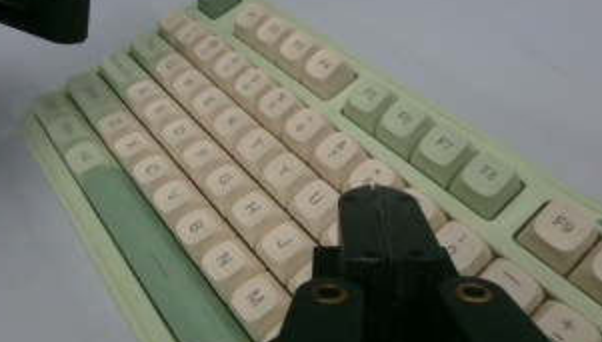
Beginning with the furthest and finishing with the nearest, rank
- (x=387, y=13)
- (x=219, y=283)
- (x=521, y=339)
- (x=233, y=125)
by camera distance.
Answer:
(x=387, y=13) → (x=233, y=125) → (x=219, y=283) → (x=521, y=339)

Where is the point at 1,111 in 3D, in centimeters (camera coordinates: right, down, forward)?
(-17.9, -3.6, 27.7)

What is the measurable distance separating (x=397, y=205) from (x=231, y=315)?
0.269 ft

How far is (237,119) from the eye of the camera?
0.189 meters

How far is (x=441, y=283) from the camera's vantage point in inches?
2.64

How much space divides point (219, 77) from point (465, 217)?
0.128 metres

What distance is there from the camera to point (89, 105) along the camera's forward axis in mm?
217

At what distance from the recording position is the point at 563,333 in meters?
0.109

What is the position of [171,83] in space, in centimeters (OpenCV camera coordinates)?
(-6.2, -4.2, 21.6)

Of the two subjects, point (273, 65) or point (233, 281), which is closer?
point (233, 281)

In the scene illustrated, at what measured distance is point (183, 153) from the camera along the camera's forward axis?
0.186m

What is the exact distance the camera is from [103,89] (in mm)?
224

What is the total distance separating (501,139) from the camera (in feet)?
0.638

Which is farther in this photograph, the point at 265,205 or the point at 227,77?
the point at 227,77

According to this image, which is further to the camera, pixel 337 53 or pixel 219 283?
pixel 337 53

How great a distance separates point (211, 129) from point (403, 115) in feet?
0.273

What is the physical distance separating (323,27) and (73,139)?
15.3cm

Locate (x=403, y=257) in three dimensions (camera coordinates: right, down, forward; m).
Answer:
(0.017, 0.014, 0.069)

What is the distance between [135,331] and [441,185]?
11.7 centimetres

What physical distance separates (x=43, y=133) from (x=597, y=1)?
305 mm

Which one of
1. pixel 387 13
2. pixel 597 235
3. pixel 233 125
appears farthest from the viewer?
pixel 387 13

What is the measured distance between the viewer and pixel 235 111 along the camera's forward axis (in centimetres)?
19.2

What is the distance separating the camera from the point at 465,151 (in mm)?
147
